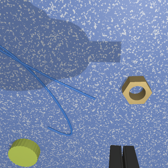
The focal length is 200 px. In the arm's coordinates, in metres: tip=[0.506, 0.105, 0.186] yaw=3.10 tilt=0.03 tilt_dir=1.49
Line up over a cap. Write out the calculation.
Cap: pixel (24, 152)
Going straight down, the gripper lands at: (111, 48)
Offset right in the image ≈ -0.157 m
Offset up in the image ≈ -0.197 m
Image right, in the arm's axes = (cos(yaw), sin(yaw)) = (cos(3.10), sin(3.10)) = (-0.999, 0.042)
Image up, in the arm's axes = (-sin(yaw), cos(yaw)) = (-0.042, -0.999)
Move = offset right * image right + offset up * image up = -0.157 * (-0.999, 0.042) + (-0.197) * (-0.042, -0.999) = (0.165, 0.190) m
New position = tip + move = (0.506, 0.105) + (0.165, 0.190) = (0.671, 0.295) m
Distance to move = sqrt(0.165^2 + 0.190^2) = 0.252 m
Lined up before moving (within 0.02 m)? 0.252 >= 0.02, so no
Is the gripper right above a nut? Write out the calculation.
Nut: pixel (138, 96)
Going straight down, the gripper lands at: (111, 48)
Offset right in the image ≈ 0.044 m
Offset up in the image ≈ -0.074 m
Image right, in the arm's axes = (cos(yaw), sin(yaw)) = (cos(3.10), sin(3.10)) = (-0.999, 0.042)
Image up, in the arm's axes = (-sin(yaw), cos(yaw)) = (-0.042, -0.999)
Move = offset right * image right + offset up * image up = 0.044 * (-0.999, 0.042) + (-0.074) * (-0.042, -0.999) = (-0.041, 0.076) m
New position = tip + move = (0.506, 0.105) + (-0.041, 0.076) = (0.465, 0.181) m
Distance to move = sqrt((-0.041)^2 + 0.076^2) = 0.086 m
Lined up (within 0.02 m)? 0.086 >= 0.02, so no
